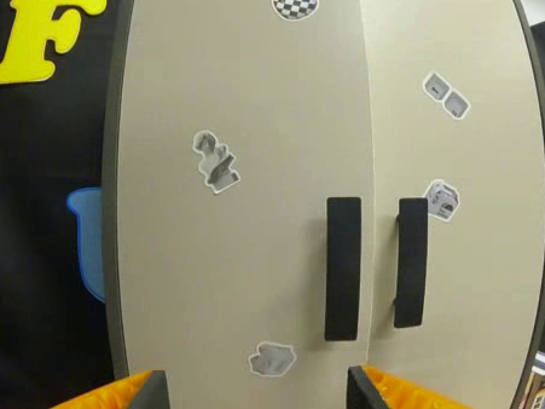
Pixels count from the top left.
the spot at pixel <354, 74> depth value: 30.8 cm.
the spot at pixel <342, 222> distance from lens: 27.8 cm.
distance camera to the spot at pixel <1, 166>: 73.0 cm.
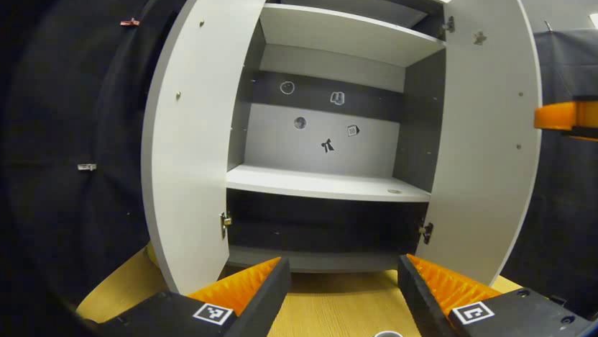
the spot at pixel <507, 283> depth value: 41.4 cm.
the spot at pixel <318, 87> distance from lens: 69.5 cm.
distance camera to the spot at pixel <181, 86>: 21.5 cm.
